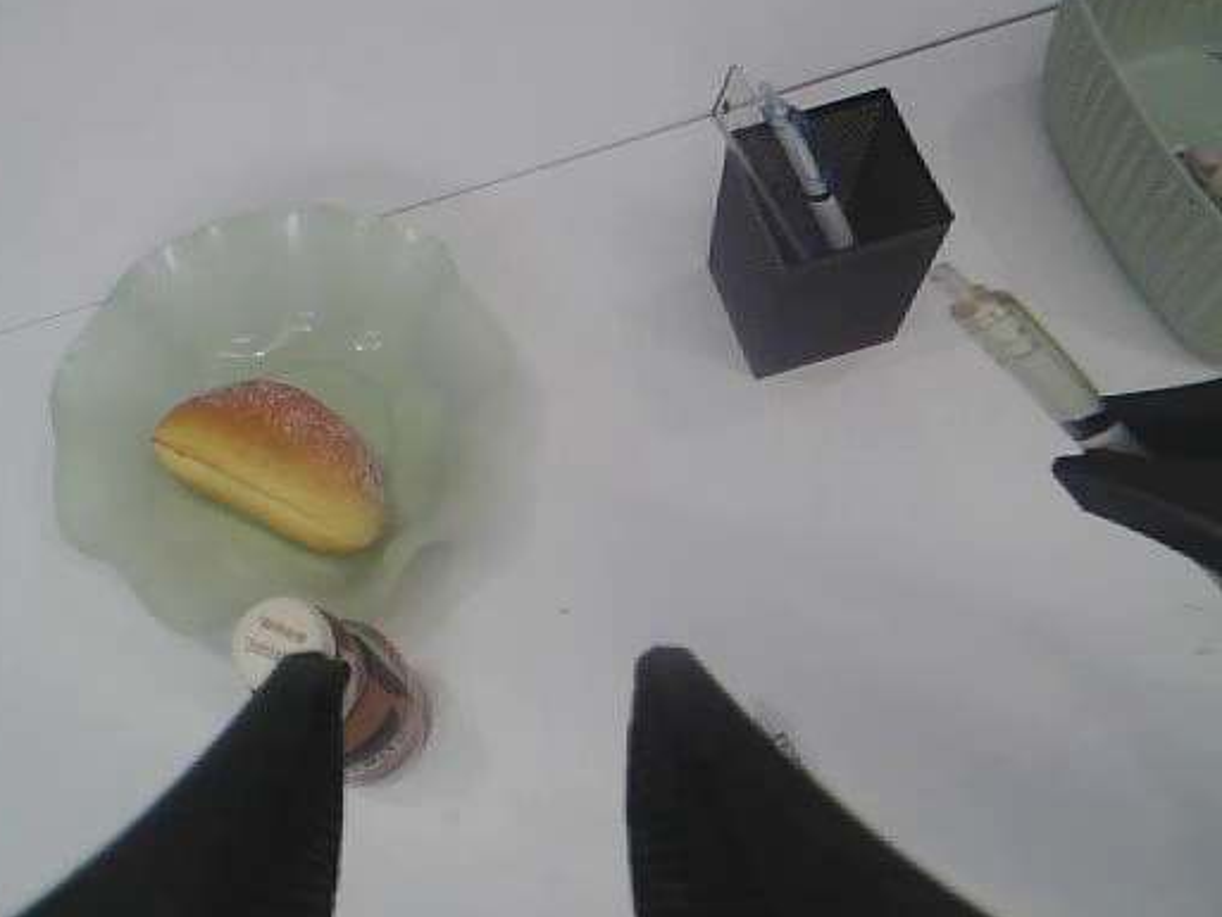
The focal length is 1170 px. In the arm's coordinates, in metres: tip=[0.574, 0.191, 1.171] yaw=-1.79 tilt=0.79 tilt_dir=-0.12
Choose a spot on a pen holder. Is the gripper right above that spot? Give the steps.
Pen holder: at (801, 308)
Spot straight below the gripper: (563, 899)
Offset right in the picture ≈ 0.111 m
Offset up in the picture ≈ 0.237 m
Picture right, in the arm's axes = (cos(yaw), sin(yaw)) = (cos(-1.79), sin(-1.79)) = (-0.217, -0.976)
Picture up, in the arm's axes = (-sin(yaw), cos(yaw)) = (0.976, -0.217)
Move = offset right · picture right + offset up · picture up = 0.111 · (-0.217, -0.976) + 0.237 · (0.976, -0.217) = (0.207, -0.160) m
New position = tip + move = (0.574, 0.191) + (0.207, -0.160) = (0.781, 0.031) m
Distance to move = √(0.207² + (-0.160)²) = 0.262 m
Lined up (within 0.02 m)? 0.262 ≥ 0.02, so no
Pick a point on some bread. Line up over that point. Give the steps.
Bread: at (260, 446)
Spot straight below the gripper: (563, 899)
Offset right in the picture ≈ -0.128 m
Offset up in the picture ≈ 0.183 m
Picture right, in the arm's axes = (cos(yaw), sin(yaw)) = (cos(-1.79), sin(-1.79)) = (-0.217, -0.976)
Picture up, in the arm's axes = (-sin(yaw), cos(yaw)) = (0.976, -0.217)
Move = offset right · picture right + offset up · picture up = -0.128 · (-0.217, -0.976) + 0.183 · (0.976, -0.217) = (0.206, 0.085) m
New position = tip + move = (0.574, 0.191) + (0.206, 0.085) = (0.780, 0.276) m
Distance to move = √(0.206² + 0.085²) = 0.223 m
Already lined up (within 0.02 m)? 0.223 ≥ 0.02, so no
